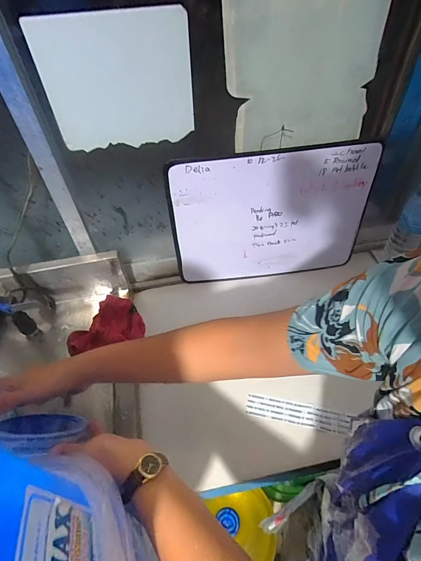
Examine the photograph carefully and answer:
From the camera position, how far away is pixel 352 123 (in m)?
0.57

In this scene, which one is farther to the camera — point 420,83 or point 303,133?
point 420,83

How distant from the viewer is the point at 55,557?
19.7 cm

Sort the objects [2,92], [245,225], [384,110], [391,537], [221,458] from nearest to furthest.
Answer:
[391,537] < [2,92] < [221,458] < [245,225] < [384,110]

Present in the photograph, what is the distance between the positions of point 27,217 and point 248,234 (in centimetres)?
43.6

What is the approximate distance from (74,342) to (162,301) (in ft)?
0.70

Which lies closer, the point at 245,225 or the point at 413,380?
the point at 413,380

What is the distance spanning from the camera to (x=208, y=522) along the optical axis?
0.31 meters

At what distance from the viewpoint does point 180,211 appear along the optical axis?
24.23 inches

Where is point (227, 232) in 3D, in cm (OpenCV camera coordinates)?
(3.4, -9.8, 66.0)

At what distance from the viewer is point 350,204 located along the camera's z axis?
647 mm

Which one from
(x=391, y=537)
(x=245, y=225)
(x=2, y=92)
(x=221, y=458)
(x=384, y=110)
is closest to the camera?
(x=391, y=537)

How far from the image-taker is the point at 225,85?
1.560 feet

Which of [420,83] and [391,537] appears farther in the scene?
[420,83]

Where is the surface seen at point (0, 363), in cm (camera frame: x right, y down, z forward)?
(-41.9, 16.6, 64.3)

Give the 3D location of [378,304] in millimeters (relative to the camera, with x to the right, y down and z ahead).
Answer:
(138, 20, 264)

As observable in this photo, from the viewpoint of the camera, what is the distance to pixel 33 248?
2.194ft

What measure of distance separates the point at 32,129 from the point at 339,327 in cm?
48.9

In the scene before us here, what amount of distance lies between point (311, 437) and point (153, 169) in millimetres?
517

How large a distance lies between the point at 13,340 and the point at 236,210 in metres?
0.53

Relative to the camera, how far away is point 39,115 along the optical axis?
0.46m

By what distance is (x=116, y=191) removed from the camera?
57.3 cm

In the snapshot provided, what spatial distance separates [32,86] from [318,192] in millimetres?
494
